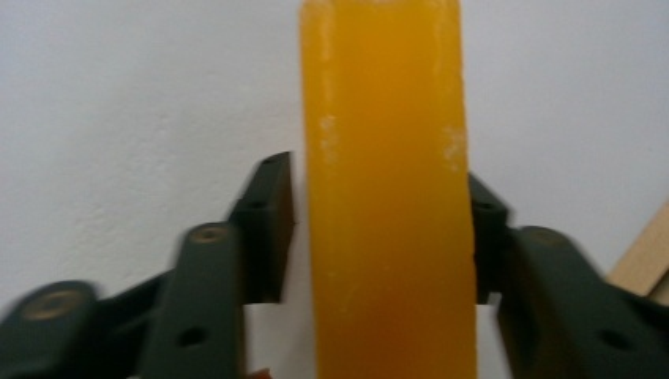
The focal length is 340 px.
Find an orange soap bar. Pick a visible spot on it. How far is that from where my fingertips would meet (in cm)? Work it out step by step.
Where the fingertips would meet: pixel (349, 174), depth ≈ 10.8 cm
Orange soap bar: pixel (388, 193), depth ≈ 7.5 cm
Forward = object depth - fingertip depth = 7.5 - 10.8 = -3.3 cm
Right of the fingertips ≈ 0.7 cm
Down from the fingertips ≈ 0.5 cm
Straight-line distance = sqrt(forward^2 + right^2 + down^2) = sqrt((-3.3)^2 + 0.7^2 + 0.5^2) = 3.4 cm
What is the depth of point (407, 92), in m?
0.07
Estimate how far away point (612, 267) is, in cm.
12.9
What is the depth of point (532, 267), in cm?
6.6
